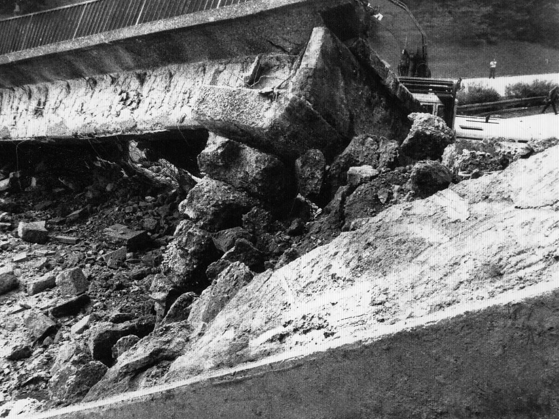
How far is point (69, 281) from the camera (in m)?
5.512
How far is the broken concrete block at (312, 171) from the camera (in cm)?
434.0
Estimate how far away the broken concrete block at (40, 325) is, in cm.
507.0
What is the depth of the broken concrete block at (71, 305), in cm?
528.9
